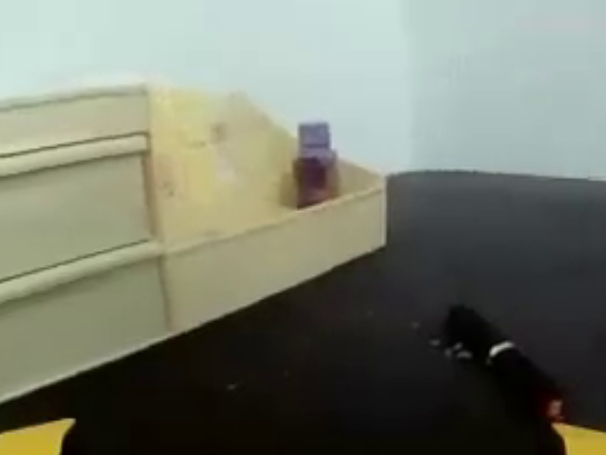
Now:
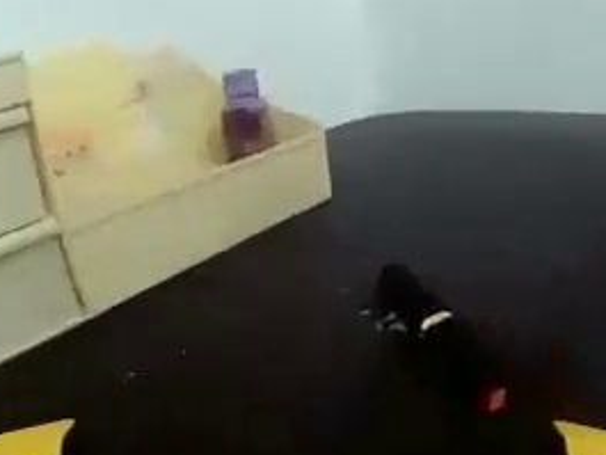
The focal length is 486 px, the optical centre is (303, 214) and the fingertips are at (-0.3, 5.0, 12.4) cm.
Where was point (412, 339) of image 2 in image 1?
[476, 364]
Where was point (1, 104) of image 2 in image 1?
[121, 130]
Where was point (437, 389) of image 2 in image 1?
[474, 404]
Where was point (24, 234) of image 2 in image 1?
[128, 252]
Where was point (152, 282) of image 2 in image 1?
[228, 310]
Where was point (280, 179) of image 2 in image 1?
[346, 226]
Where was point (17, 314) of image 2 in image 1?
[114, 325]
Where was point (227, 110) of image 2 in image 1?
[299, 159]
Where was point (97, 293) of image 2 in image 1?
[183, 315]
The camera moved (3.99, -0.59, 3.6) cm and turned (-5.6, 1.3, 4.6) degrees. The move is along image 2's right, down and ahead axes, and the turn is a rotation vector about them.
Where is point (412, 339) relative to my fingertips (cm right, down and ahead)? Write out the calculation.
Same point in image 1: (476, 364)
Lens distortion: too large to triangulate
Estimated depth: about 19.0 cm
Right of the camera: about 4.4 cm
Down from the camera: about 5.1 cm
Offset = (right, down, depth) - fingertips = (4.4, 5.1, 19.0) - (-0.3, 5.0, 12.4) = (4.7, 0.1, 6.6) cm
Would closing now pinch that exact spot? no
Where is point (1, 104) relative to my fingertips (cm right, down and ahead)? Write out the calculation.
Same point in image 1: (121, 130)
Lens distortion: too large to triangulate
Estimated depth: about 19.5 cm
Right of the camera: about -14.5 cm
Down from the camera: about -5.3 cm
Offset = (right, down, depth) - fingertips = (-14.5, -5.3, 19.5) - (-0.3, 5.0, 12.4) = (-14.2, -10.3, 7.1) cm
Would closing now pinch that exact spot? no
